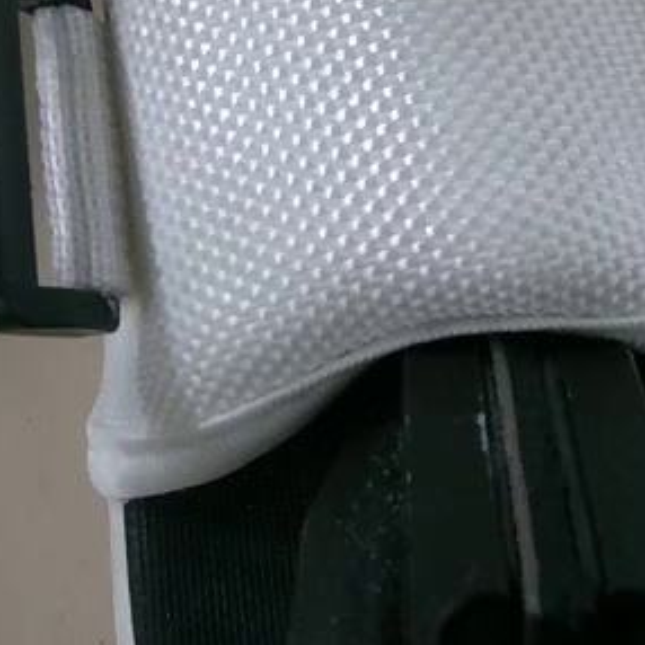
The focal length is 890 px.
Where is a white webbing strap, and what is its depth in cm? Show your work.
Pixel: (84, 199)
Opposite edges: (67, 8), (94, 287)
Span in the image = sqrt((94 - 67)**2 + (287 - 8)**2) = 280 px
Actual span ~ 2.6 cm
Depth = focal length * actual span / span in the image = 890 * 2.6 / 280 = 8.3 cm
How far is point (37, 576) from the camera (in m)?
0.101
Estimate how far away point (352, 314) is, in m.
0.072
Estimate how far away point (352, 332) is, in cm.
7.2
